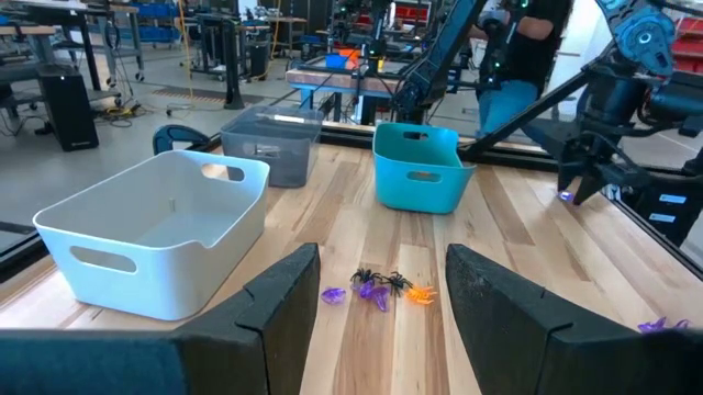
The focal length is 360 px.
### For the black spider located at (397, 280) to reach the teal bin located at (413, 170), which vertical direction in the image does it need to move?
up

### If the robot picked up the teal bin located at (413, 170), which horizontal direction would it need to carry it to reach the white bin located at (149, 236)?
left

### Should the gripper translate right or left in the image frame to decrease separation from the black spider?
right

### vertically in the picture, does the teal bin located at (413, 170) go down or up to reach the white bin located at (149, 236)?
down

### Does moving the gripper forward 50 centimeters result in the fingertips stopping short of the white bin located at (149, 236)? Answer yes or no.
no

### Hey, if I nudge the gripper 50 centimeters forward, are the fingertips going to end up past the teal bin located at (413, 170)? Answer yes or no.
yes

